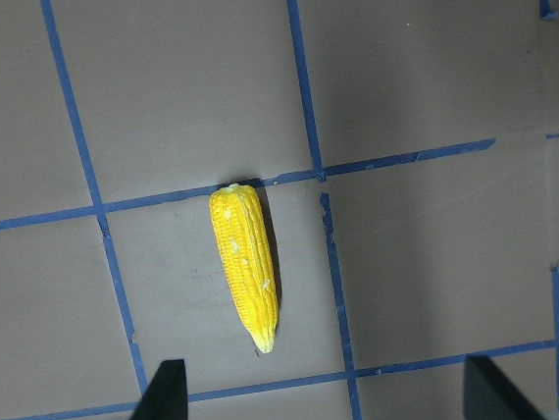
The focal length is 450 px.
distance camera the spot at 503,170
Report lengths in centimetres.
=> Looks like 47.3 centimetres.
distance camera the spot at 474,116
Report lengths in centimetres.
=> Looks like 46.2 centimetres.
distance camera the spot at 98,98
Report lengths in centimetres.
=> Looks like 46.5 centimetres.
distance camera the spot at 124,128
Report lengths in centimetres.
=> Looks like 47.1 centimetres.
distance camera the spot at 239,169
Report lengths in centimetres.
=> Looks like 48.0 centimetres.
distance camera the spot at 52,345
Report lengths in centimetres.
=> Looks like 52.6 centimetres.
